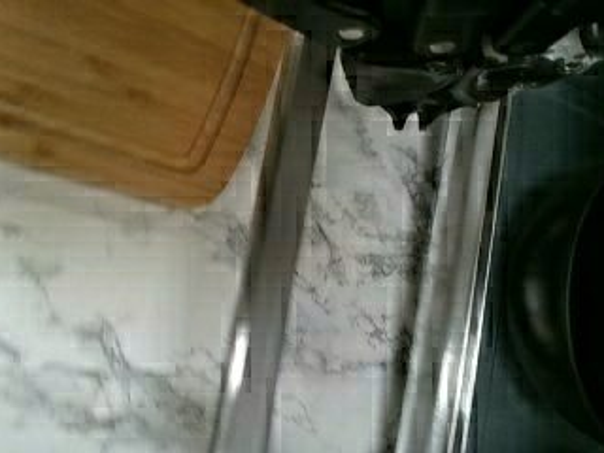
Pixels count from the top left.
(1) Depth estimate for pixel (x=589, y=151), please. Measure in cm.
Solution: Somewhere near 39.1 cm.
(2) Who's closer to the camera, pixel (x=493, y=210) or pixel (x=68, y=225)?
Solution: It's pixel (x=68, y=225).
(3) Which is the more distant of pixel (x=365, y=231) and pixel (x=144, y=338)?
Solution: That's pixel (x=365, y=231).
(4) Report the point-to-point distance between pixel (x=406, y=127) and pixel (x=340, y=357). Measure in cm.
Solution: It comes to 14.7 cm.
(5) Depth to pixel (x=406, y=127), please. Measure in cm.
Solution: It's 36.2 cm away.
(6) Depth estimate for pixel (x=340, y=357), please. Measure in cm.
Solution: About 33.3 cm.
